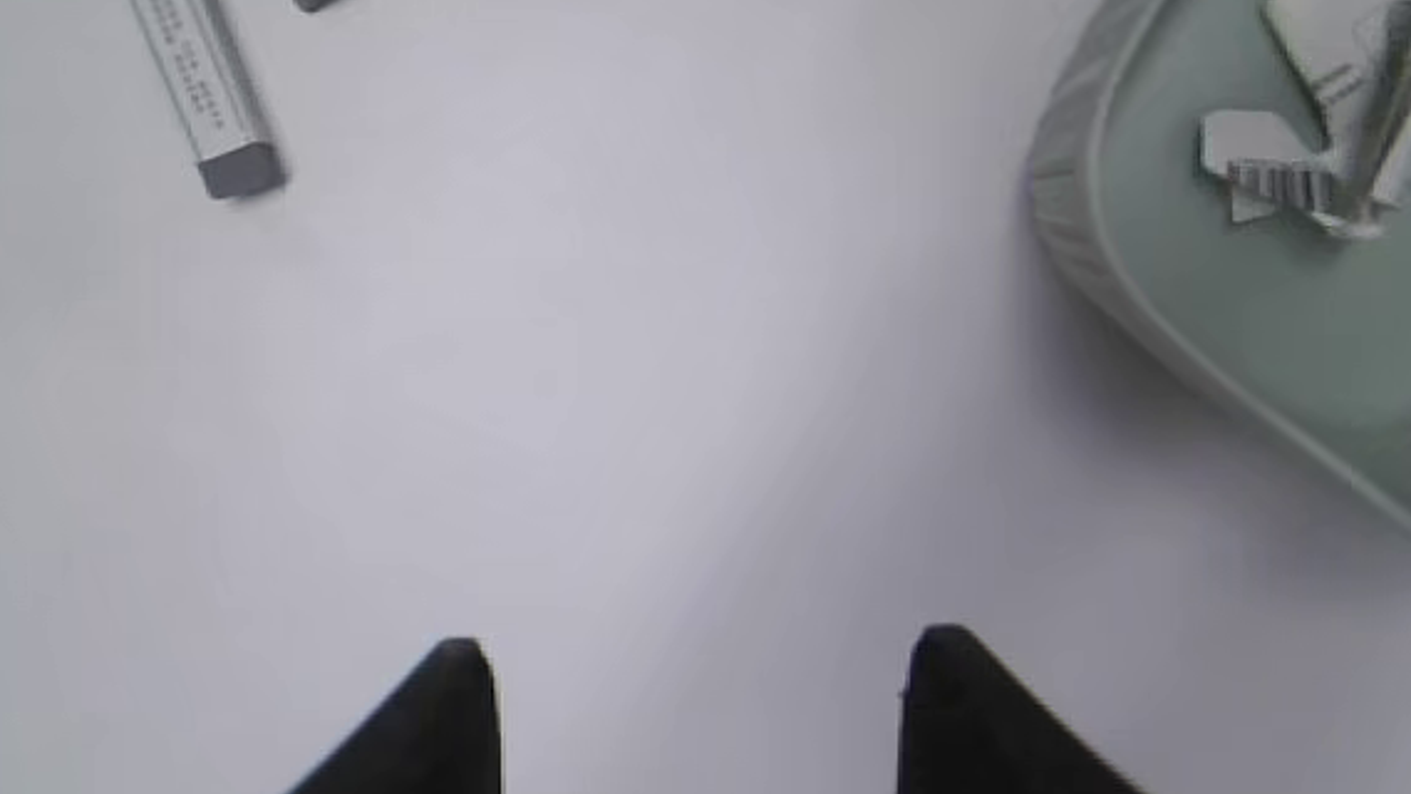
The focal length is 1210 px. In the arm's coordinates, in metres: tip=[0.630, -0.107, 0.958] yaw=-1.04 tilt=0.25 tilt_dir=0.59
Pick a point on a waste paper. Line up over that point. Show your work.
Waste paper: at (1340, 90)
Where the gripper would land: (706, 442)
Gap right in the image ≈ 0.141 m
Gap up in the image ≈ 0.081 m
Image right, in the arm's axes = (cos(yaw), sin(yaw)) = (cos(-1.04), sin(-1.04)) = (0.506, -0.862)
Image up, in the arm's axes = (-sin(yaw), cos(yaw)) = (0.862, 0.506)
Move = gap right · image right + gap up · image up = 0.141 · (0.506, -0.862) + 0.081 · (0.862, 0.506) = (0.141, -0.081) m
New position = tip + move = (0.630, -0.107) + (0.141, -0.081) = (0.771, -0.188) m
Length of the move = √(0.141² + (-0.081)²) = 0.163 m
Already lined up (within 0.02 m)? 0.163 ≥ 0.02, so no
